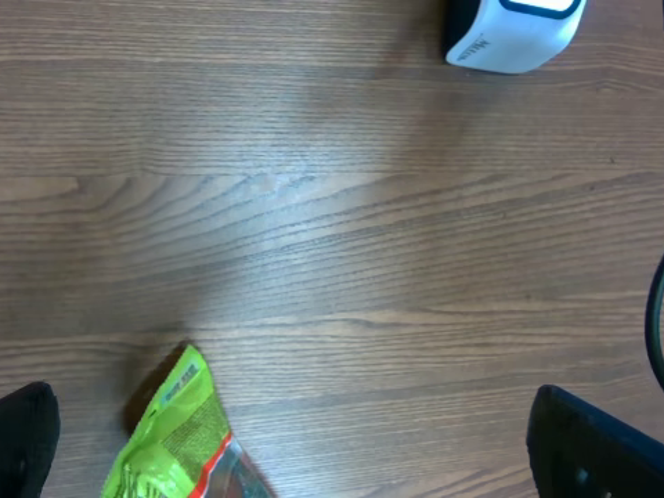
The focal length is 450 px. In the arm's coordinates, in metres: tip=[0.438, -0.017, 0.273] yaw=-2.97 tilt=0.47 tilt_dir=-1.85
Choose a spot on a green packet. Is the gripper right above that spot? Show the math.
Green packet: at (183, 461)
Going straight down, the gripper lands at: (213, 277)
Gap right in the picture ≈ -0.024 m
Gap up in the picture ≈ -0.120 m
Picture right, in the arm's axes = (cos(yaw), sin(yaw)) = (cos(-2.97), sin(-2.97)) = (-0.985, -0.171)
Picture up, in the arm's axes = (-sin(yaw), cos(yaw)) = (0.171, -0.985)
Move = gap right × picture right + gap up × picture up = -0.024 × (-0.985, -0.171) + (-0.120) × (0.171, -0.985) = (0.003, 0.122) m
New position = tip + move = (0.438, -0.017) + (0.003, 0.122) = (0.441, 0.105) m
Distance to move = √(0.003² + 0.122²) = 0.122 m
Lined up (within 0.02 m)? 0.122 ≥ 0.02, so no
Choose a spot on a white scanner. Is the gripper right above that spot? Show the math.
White scanner: at (509, 35)
Going straight down, the gripper lands at: (213, 277)
Gap right in the picture ≈ 0.222 m
Gap up in the picture ≈ 0.194 m
Picture right, in the arm's axes = (cos(yaw), sin(yaw)) = (cos(-2.97), sin(-2.97)) = (-0.985, -0.171)
Picture up, in the arm's axes = (-sin(yaw), cos(yaw)) = (0.171, -0.985)
Move = gap right × picture right + gap up × picture up = 0.222 × (-0.985, -0.171) + 0.194 × (0.171, -0.985) = (-0.185, -0.229) m
New position = tip + move = (0.438, -0.017) + (-0.185, -0.229) = (0.253, -0.246) m
Distance to move = √((-0.185)² + (-0.229)²) = 0.294 m
Lined up (within 0.02 m)? 0.294 ≥ 0.02, so no
